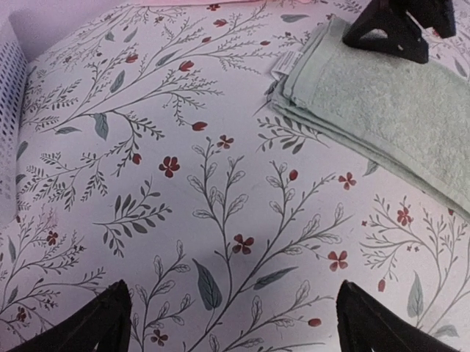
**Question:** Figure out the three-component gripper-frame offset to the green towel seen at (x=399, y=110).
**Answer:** 0.134m right / 0.060m up / 0.113m forward

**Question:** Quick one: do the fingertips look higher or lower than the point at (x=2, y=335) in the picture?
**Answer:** higher

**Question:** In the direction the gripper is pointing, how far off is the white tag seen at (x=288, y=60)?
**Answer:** about 0.170m

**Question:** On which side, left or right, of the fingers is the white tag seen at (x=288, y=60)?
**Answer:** right

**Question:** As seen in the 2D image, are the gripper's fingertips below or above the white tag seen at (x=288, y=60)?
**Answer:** below

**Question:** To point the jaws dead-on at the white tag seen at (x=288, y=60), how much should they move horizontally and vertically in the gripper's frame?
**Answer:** 0.049m right / 0.089m up

